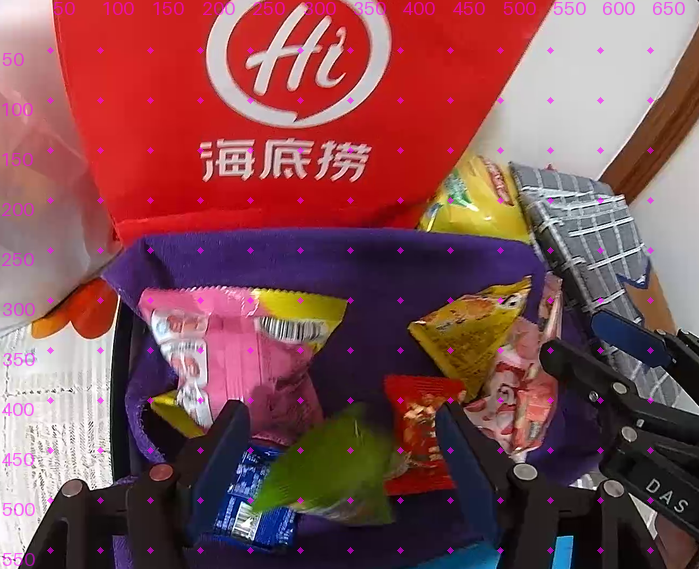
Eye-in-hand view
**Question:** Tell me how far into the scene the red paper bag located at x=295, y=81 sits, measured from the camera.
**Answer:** 13.3 centimetres

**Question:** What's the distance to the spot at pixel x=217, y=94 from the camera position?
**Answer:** 12.8 centimetres

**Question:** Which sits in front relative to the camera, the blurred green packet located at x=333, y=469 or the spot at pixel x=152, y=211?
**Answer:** The blurred green packet located at x=333, y=469

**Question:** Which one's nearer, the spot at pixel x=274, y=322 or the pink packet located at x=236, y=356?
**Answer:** The pink packet located at x=236, y=356

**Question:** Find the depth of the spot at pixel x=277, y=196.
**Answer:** 19.4 centimetres

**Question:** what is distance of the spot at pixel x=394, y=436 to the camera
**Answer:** 17.2 centimetres

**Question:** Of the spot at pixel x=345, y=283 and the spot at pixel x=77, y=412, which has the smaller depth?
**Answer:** The spot at pixel x=77, y=412

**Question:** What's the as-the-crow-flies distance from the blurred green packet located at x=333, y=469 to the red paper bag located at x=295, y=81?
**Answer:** 17.0 centimetres

